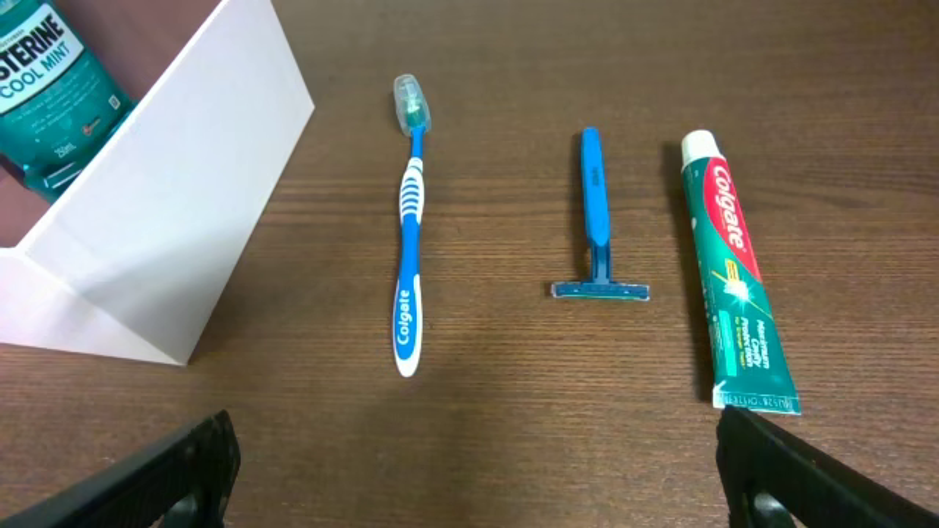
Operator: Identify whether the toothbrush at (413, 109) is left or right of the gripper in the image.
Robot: left
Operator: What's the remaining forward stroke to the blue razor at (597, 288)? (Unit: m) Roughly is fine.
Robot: ~0.12 m
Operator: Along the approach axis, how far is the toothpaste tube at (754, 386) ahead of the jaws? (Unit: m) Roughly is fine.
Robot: ~0.08 m
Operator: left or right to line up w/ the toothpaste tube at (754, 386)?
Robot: right
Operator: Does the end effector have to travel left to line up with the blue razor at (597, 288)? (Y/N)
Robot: N
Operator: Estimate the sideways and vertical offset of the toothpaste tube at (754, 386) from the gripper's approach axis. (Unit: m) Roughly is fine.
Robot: 0.11 m right and 0.05 m down
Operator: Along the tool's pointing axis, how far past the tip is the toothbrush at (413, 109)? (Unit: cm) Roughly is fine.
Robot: ~23 cm
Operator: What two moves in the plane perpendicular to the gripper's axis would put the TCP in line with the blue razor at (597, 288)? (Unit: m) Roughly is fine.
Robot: 0.06 m right and 0.03 m down
